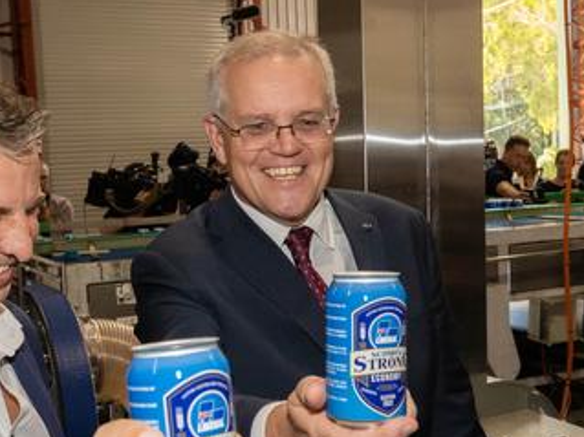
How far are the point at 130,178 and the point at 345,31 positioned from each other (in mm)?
2224

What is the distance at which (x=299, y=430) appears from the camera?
1.02 meters

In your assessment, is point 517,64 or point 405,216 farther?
point 517,64

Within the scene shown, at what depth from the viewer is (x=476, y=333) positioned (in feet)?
8.61

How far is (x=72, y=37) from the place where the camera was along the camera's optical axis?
1014 centimetres

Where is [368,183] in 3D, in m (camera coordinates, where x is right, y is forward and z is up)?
(0.24, 2.48, 0.11)

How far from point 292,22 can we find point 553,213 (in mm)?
7195

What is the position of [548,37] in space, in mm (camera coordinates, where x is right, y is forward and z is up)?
(4837, 15480, 3423)

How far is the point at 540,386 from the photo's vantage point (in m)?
5.78

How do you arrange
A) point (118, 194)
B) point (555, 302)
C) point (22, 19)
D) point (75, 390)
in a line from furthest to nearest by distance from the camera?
point (22, 19)
point (555, 302)
point (118, 194)
point (75, 390)

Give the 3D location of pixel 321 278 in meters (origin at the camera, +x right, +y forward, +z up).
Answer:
(0.05, 1.51, -0.11)

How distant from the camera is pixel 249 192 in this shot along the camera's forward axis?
151cm

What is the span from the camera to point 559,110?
588 inches

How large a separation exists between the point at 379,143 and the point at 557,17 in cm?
1395

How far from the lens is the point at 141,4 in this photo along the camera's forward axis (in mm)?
10324

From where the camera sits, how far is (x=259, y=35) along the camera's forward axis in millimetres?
1469

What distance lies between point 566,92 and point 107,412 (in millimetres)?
13629

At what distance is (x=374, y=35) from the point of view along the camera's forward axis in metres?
2.39

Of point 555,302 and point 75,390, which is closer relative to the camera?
point 75,390

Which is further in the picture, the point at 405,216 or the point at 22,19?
the point at 22,19

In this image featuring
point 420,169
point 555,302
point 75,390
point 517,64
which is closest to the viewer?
point 75,390

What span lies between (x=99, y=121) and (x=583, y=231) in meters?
6.74

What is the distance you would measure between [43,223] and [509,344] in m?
2.94
